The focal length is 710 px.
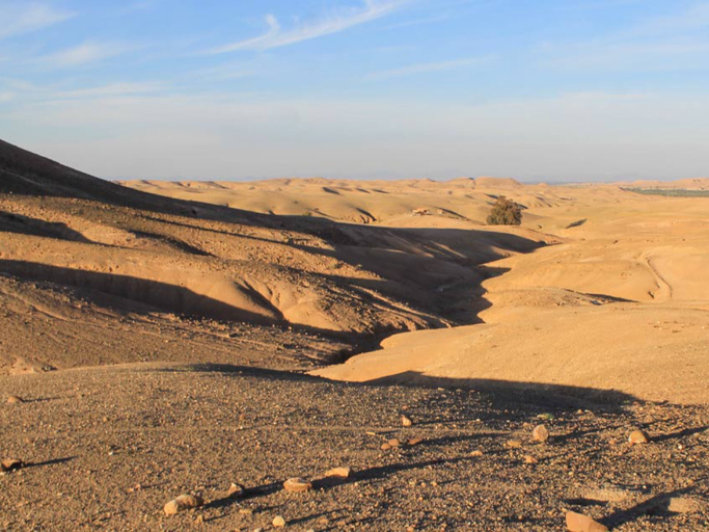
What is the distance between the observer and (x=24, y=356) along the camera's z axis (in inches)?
601

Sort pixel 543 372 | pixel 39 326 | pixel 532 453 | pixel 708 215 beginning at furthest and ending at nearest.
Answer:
pixel 708 215
pixel 39 326
pixel 543 372
pixel 532 453

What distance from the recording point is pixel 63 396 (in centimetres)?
970

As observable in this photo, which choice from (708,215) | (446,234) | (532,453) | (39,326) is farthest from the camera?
(708,215)

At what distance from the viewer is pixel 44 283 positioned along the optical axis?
60.7 ft

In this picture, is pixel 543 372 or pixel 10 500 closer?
pixel 10 500

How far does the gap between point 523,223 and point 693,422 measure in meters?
65.9

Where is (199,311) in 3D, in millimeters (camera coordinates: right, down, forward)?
(-4492, 1313, 20710)

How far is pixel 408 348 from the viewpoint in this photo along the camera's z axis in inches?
698

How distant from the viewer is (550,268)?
32.2m

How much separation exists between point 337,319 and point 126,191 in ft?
60.5

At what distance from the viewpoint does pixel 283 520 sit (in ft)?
17.6

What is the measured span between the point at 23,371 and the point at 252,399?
779 cm

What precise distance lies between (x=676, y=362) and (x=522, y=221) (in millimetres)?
64270

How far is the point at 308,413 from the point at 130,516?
3.32 meters

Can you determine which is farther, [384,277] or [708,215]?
[708,215]

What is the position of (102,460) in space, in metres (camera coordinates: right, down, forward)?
(-2.45, 1.89, 6.93)

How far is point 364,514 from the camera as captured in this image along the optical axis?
5.48m

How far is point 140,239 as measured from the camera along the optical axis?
24.5 metres

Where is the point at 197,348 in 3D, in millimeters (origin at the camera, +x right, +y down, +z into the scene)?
(-3759, 1981, 17100)

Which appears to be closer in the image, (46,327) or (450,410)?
(450,410)

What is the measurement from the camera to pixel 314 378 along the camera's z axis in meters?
13.2

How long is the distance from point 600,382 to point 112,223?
19214mm
